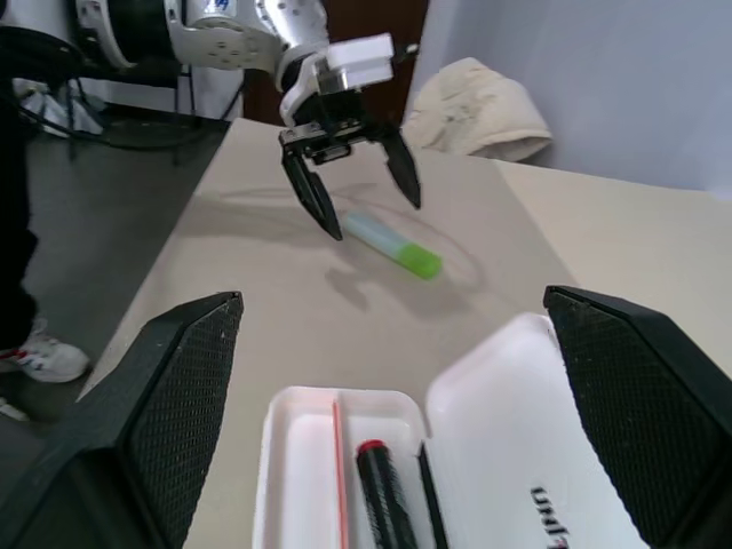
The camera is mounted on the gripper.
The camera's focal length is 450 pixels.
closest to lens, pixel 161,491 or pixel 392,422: pixel 161,491
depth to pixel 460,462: 22 cm
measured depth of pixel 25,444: 37 cm
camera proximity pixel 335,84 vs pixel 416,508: pixel 416,508
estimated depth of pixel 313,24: 35 cm
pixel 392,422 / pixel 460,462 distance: 5 cm
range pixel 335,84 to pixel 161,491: 27 cm
